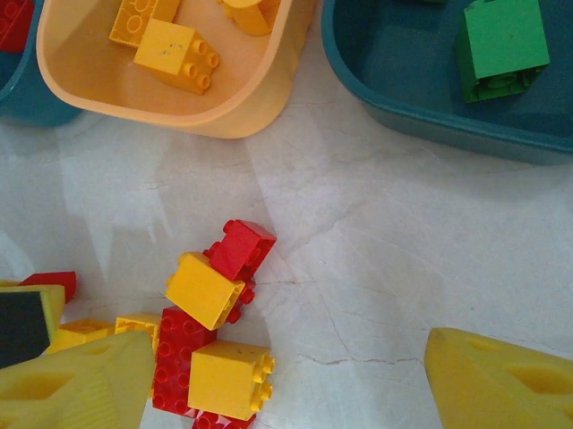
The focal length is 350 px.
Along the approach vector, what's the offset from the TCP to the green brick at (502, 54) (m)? I'd say 0.118 m.
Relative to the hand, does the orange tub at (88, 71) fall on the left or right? Pretty sure it's left.
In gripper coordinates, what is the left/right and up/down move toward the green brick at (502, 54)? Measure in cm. It's 10.4 cm to the right and 6.8 cm up in the gripper's frame.
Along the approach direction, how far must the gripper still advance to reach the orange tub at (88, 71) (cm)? 19.4 cm from the fingertips.
